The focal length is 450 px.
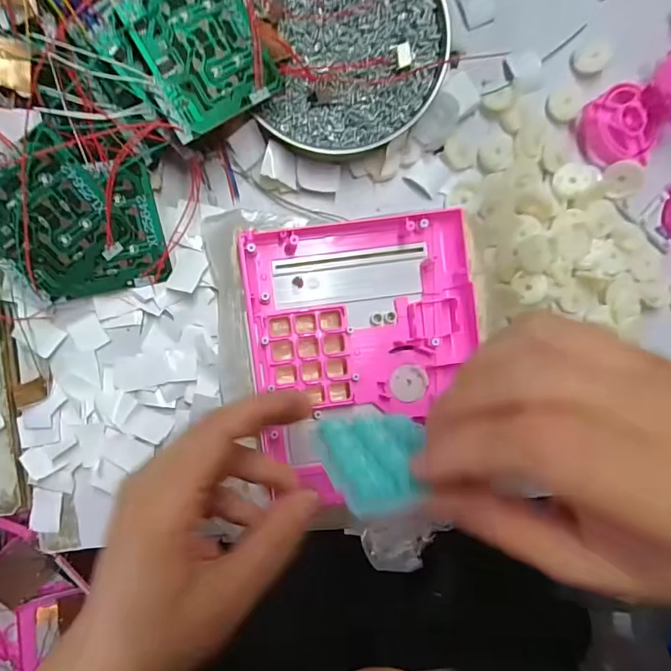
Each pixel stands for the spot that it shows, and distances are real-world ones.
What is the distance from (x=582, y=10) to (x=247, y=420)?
1.172 feet

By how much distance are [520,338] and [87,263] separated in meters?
0.244

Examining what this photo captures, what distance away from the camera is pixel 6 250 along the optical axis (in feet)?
0.795

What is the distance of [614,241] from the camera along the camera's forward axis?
33.5 cm

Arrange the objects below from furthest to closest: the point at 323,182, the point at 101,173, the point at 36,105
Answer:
1. the point at 323,182
2. the point at 101,173
3. the point at 36,105

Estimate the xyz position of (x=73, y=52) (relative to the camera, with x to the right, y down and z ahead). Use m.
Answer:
(-0.135, -0.142, 0.233)

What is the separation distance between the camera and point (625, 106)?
329 millimetres

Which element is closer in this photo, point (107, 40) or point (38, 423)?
point (107, 40)

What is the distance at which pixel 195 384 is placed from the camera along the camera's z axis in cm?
28.6

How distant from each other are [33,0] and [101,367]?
191mm

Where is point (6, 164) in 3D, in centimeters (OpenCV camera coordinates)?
(-17.6, -8.9, 23.1)

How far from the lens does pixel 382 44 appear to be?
31.4 centimetres

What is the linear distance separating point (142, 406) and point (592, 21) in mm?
397

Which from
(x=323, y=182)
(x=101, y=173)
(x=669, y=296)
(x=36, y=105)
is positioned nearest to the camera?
(x=36, y=105)

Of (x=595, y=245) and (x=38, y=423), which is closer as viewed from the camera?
(x=38, y=423)

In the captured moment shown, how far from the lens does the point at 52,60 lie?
227 millimetres

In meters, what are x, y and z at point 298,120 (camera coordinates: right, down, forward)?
(-0.027, -0.133, 0.300)

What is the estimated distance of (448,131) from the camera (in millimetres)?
322

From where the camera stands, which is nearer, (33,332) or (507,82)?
(33,332)

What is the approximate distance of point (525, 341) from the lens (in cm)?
15.5

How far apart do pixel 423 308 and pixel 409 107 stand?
13.0cm

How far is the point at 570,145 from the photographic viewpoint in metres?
0.341

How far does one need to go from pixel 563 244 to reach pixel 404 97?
0.138m
